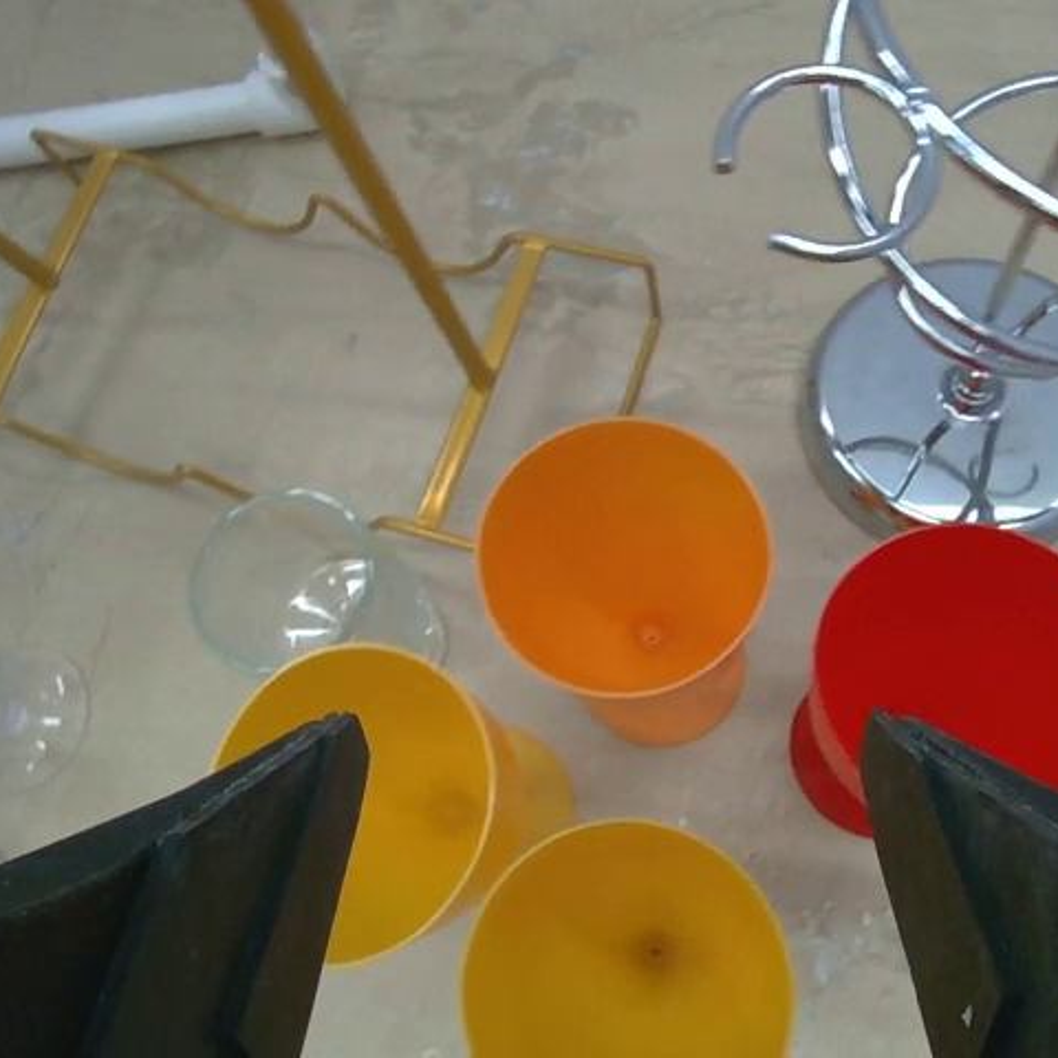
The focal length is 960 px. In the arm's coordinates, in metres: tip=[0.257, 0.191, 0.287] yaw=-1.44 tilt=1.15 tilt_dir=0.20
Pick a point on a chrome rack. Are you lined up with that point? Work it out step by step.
Chrome rack: at (975, 397)
Where the gripper would land, going straight down: (708, 811)
Error right in the picture ≈ 0.123 m
Error up in the picture ≈ 0.172 m
Picture right, in the arm's axes = (cos(yaw), sin(yaw)) = (cos(-1.44), sin(-1.44)) = (0.130, -0.991)
Picture up, in the arm's axes = (-sin(yaw), cos(yaw)) = (0.991, 0.130)
Move = error right * picture right + error up * picture up = 0.123 * (0.130, -0.991) + 0.172 * (0.991, 0.130) = (0.186, -0.100) m
Target = tip + move = (0.257, 0.191) + (0.186, -0.100) = (0.443, 0.091) m
Distance to move = sqrt(0.186^2 + (-0.100)^2) = 0.211 m
Lined up (within 0.02 m)? 0.211 >= 0.02, so no
